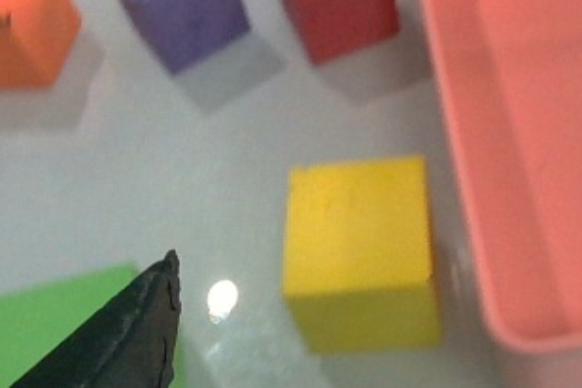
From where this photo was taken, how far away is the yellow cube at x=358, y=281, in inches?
11.7 inches
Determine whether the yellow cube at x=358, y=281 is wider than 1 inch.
yes
